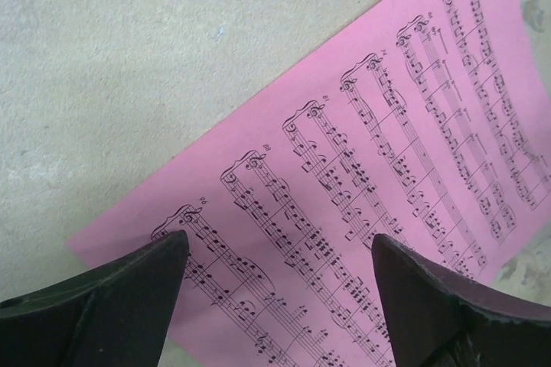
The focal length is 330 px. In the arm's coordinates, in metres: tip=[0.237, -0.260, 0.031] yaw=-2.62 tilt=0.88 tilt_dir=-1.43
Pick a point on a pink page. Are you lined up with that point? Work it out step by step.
Pink page: pixel (399, 141)
Spot straight below the gripper: (262, 230)
Gap right in the picture ~ 0.087 m
Gap up in the picture ~ 0.048 m
Picture right, in the arm's axes = (cos(yaw), sin(yaw)) = (cos(-2.62), sin(-2.62)) = (-0.867, -0.498)
Picture up, in the arm's axes = (-sin(yaw), cos(yaw)) = (0.498, -0.867)
Move = gap right * picture right + gap up * picture up = 0.087 * (-0.867, -0.498) + 0.048 * (0.498, -0.867) = (-0.052, -0.085) m
Goal = tip + move = (0.237, -0.260) + (-0.052, -0.085) = (0.185, -0.345) m
Distance to move = sqrt((-0.052)**2 + (-0.085)**2) = 0.100 m
Lined up (within 0.02 m)? 0.100 >= 0.02, so no
